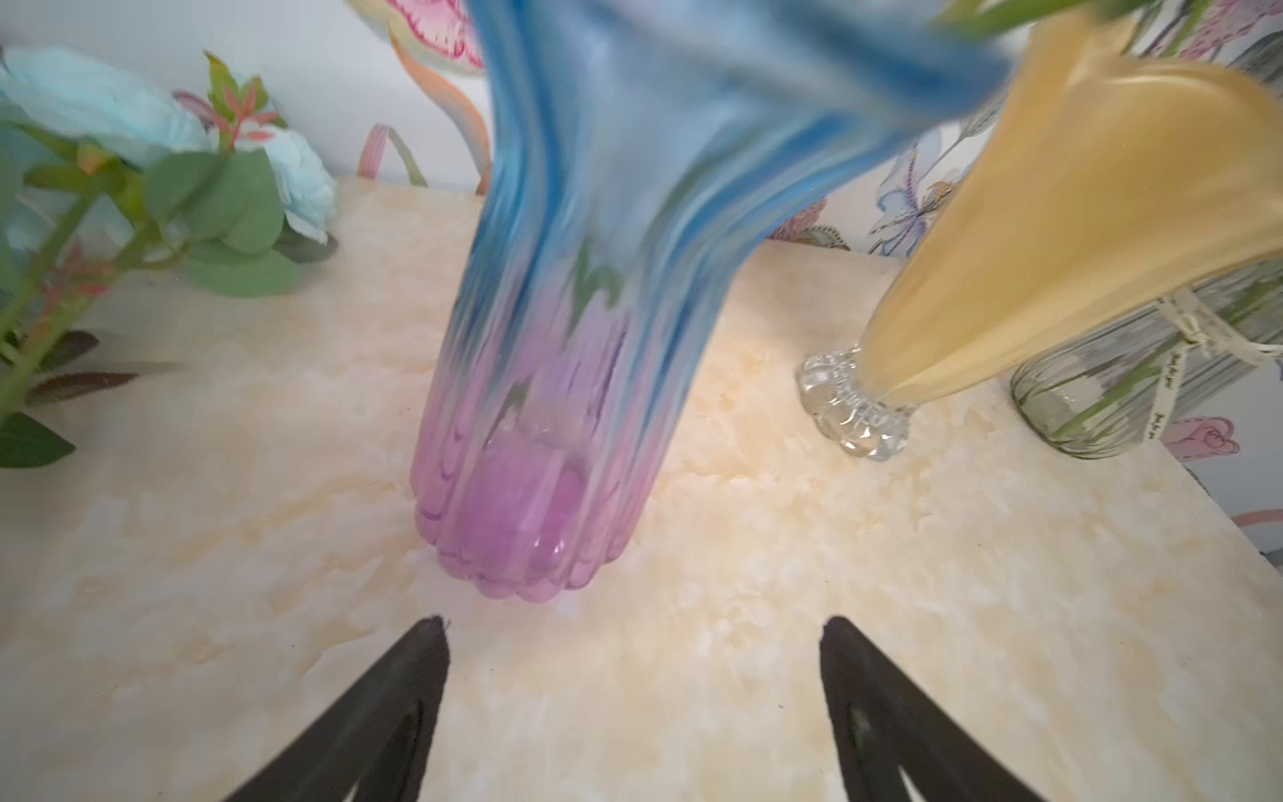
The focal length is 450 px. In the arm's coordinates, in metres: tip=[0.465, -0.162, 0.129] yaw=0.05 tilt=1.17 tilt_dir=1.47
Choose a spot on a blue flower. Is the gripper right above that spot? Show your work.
Blue flower: at (109, 95)
Going straight down, the gripper lands at: (540, 707)
Error right in the picture ≈ -0.204 m
Error up in the picture ≈ 0.173 m
Picture right, in the arm's axes = (cos(yaw), sin(yaw)) = (cos(0.05), sin(0.05)) = (0.999, 0.050)
Picture up, in the arm's axes = (-sin(yaw), cos(yaw)) = (-0.050, 0.999)
Move = error right × picture right + error up × picture up = -0.204 × (0.999, 0.050) + 0.173 × (-0.050, 0.999) = (-0.212, 0.163) m
New position = tip + move = (0.465, -0.162) + (-0.212, 0.163) = (0.253, 0.001) m
Length of the move = √((-0.212)² + 0.163²) = 0.267 m
Lined up (within 0.02 m)? 0.267 ≥ 0.02, so no
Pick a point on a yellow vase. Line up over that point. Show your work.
Yellow vase: at (1120, 193)
Going straight down, the gripper lands at: (540, 707)
Error right in the picture ≈ 0.175 m
Error up in the picture ≈ 0.144 m
Picture right, in the arm's axes = (cos(yaw), sin(yaw)) = (cos(0.05), sin(0.05)) = (0.999, 0.050)
Picture up, in the arm's axes = (-sin(yaw), cos(yaw)) = (-0.050, 0.999)
Move = error right × picture right + error up × picture up = 0.175 × (0.999, 0.050) + 0.144 × (-0.050, 0.999) = (0.168, 0.153) m
New position = tip + move = (0.465, -0.162) + (0.168, 0.153) = (0.633, -0.009) m
Length of the move = √(0.168² + 0.153²) = 0.227 m
Lined up already (within 0.02 m)? 0.227 ≥ 0.02, so no
